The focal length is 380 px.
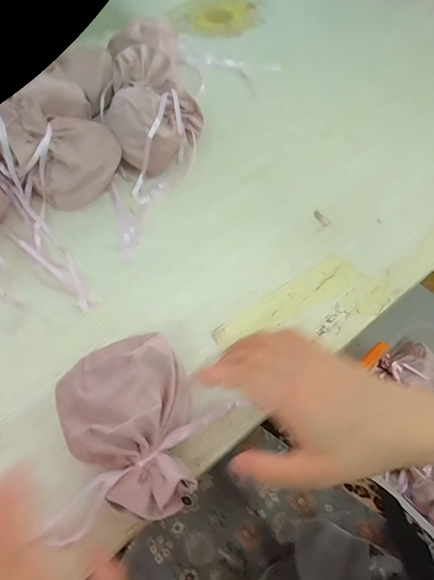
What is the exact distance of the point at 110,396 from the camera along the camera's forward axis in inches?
11.31

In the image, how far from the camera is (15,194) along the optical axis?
453 mm

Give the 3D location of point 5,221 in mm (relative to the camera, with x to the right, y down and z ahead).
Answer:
(-250, -81, 456)

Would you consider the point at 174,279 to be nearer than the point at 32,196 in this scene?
Yes

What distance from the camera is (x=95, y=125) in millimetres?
449

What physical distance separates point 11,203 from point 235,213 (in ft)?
0.882

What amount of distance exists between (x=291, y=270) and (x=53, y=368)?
26.8 cm

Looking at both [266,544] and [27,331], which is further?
[266,544]

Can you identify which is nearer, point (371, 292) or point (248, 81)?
point (371, 292)

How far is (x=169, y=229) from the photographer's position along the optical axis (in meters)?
0.462

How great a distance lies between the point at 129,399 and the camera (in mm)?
291

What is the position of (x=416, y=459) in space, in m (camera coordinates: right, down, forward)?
(0.124, 0.105, 0.239)

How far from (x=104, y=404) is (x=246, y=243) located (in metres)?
0.251

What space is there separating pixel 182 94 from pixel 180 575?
588 mm

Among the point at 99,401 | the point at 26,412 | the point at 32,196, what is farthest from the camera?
the point at 32,196

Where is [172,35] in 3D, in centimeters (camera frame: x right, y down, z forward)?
(-7.0, -40.4, 61.2)

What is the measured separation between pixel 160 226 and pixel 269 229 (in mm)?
131

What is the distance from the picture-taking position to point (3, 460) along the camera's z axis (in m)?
0.325

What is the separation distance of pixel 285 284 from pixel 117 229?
8.12 inches

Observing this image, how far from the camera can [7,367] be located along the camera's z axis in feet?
1.219

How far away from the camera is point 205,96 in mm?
596

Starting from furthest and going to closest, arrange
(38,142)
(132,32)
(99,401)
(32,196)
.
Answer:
(132,32) → (32,196) → (38,142) → (99,401)

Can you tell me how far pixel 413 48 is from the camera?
809 millimetres
